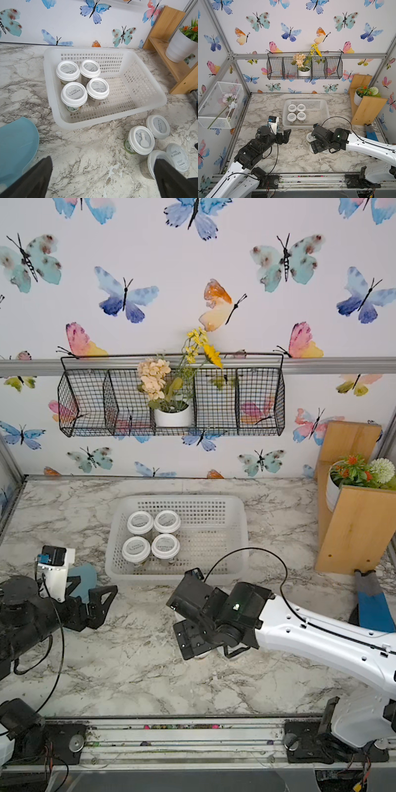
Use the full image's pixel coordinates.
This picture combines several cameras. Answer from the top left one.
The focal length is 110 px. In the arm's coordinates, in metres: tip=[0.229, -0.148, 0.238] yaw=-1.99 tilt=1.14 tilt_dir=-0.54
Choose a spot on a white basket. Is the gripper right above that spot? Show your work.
White basket: pixel (140, 89)
Where the gripper would land: (78, 182)
Offset right in the image ≈ 0.192 m
Offset up in the image ≈ 0.272 m
Image right, in the arm's axes = (cos(yaw), sin(yaw)) = (cos(-1.99), sin(-1.99)) = (-0.407, -0.913)
Image up, in the arm's axes = (-sin(yaw), cos(yaw)) = (0.913, -0.407)
Move = offset right · image right + offset up · image up = 0.192 · (-0.407, -0.913) + 0.272 · (0.913, -0.407) = (0.170, -0.286) m
Goal = tip + move = (0.229, -0.148) + (0.170, -0.286) = (0.399, -0.434) m
Length of the move = √(0.170² + (-0.286)²) = 0.333 m
Lined up (within 0.02 m)? 0.333 ≥ 0.02, so no
